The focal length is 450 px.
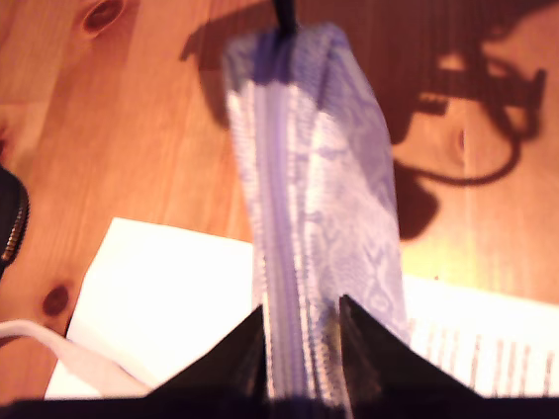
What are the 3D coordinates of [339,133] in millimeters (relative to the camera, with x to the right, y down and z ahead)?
(19, -24, 142)

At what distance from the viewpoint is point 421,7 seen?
0.756 ft

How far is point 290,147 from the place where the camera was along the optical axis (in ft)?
0.425

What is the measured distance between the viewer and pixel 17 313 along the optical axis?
0.756ft

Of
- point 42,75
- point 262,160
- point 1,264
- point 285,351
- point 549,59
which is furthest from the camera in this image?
point 42,75

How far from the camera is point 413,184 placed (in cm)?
20.2

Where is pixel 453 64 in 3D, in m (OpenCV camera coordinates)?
(0.084, -0.070, 0.216)

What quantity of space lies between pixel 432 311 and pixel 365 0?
0.544 ft

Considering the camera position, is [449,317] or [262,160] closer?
[262,160]

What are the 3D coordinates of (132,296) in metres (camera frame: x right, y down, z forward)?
(-0.071, 0.042, 0.218)

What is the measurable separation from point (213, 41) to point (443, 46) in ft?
0.411

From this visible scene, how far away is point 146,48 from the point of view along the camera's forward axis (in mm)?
268

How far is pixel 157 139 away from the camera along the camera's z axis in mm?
245

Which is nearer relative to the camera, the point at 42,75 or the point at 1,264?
the point at 1,264

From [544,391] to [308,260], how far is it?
4.51 inches

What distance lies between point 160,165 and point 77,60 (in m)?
0.098

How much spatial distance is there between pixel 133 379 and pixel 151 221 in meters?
0.075

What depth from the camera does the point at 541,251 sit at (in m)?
0.179

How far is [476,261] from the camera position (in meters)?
0.184

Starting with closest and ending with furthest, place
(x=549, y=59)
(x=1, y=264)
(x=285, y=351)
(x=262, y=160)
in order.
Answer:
(x=285, y=351)
(x=262, y=160)
(x=549, y=59)
(x=1, y=264)

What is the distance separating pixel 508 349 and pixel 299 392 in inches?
4.29

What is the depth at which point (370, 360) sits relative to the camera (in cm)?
9.3

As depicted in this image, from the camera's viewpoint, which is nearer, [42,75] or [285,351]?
[285,351]
